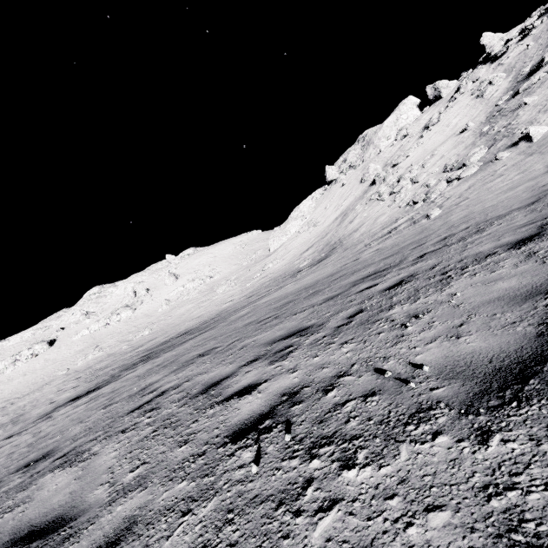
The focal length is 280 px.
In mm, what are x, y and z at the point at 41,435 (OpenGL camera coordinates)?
(-7817, -5424, -9295)

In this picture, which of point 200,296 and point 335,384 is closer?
point 335,384

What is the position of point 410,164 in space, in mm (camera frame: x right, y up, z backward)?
(14497, 11641, -29637)

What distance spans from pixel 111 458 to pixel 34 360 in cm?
5953

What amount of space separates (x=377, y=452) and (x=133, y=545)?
5.91ft

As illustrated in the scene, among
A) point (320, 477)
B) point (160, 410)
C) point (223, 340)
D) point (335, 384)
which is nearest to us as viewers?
point (320, 477)

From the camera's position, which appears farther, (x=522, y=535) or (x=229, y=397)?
(x=229, y=397)

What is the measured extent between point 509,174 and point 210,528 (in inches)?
738

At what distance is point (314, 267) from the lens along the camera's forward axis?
23.6m

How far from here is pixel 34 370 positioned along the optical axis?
44.1m

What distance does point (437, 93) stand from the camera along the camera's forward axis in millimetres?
37392

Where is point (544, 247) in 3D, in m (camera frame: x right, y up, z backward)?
(3.73, 0.36, -3.86)

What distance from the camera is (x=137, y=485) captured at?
2.73m

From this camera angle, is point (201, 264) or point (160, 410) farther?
point (201, 264)

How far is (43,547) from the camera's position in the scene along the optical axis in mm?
2423

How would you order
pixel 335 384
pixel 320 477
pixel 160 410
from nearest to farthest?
1. pixel 320 477
2. pixel 335 384
3. pixel 160 410

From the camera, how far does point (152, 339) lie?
1390 inches

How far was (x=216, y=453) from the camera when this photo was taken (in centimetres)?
260

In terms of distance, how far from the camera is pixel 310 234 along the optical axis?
41.9 metres

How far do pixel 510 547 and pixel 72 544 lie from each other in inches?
120

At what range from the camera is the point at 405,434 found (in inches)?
68.8

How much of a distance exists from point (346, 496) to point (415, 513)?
0.38 meters

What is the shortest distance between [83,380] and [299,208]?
4382 centimetres
